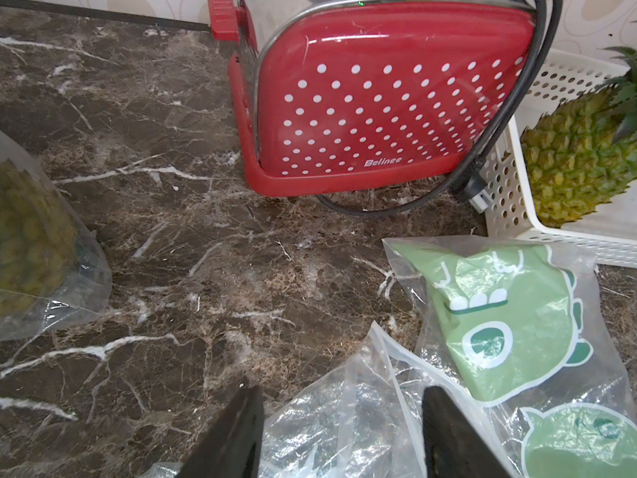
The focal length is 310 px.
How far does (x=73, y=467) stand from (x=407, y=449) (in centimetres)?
26.9

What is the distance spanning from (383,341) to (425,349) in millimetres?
51

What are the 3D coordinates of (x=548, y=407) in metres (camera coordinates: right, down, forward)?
(0.208, 0.142, 0.269)

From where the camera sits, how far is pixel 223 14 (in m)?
0.236

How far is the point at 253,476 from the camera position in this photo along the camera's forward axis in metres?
0.094

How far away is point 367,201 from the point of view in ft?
1.194

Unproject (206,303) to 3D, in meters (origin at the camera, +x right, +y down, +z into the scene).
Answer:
(-0.105, 0.057, 0.304)

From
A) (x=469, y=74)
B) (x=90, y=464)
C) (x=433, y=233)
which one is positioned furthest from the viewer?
(x=433, y=233)

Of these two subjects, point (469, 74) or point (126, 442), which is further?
point (126, 442)

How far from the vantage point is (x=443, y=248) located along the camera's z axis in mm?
265

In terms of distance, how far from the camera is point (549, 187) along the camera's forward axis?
30.7 cm

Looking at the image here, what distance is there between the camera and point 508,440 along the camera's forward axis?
27.7 cm

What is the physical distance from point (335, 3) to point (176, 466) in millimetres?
337

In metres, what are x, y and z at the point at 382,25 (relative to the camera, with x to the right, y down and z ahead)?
(0.041, -0.127, 0.191)

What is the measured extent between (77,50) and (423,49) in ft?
1.323

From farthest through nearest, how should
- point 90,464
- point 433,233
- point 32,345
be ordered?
1. point 433,233
2. point 32,345
3. point 90,464

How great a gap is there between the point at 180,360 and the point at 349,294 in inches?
6.52

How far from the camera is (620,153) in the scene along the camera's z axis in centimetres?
25.7

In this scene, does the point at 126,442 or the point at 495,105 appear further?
the point at 495,105

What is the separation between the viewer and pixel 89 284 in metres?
0.279

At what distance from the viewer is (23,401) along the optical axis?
0.263m

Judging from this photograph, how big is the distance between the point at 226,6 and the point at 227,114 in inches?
5.77

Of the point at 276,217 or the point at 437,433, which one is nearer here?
the point at 437,433
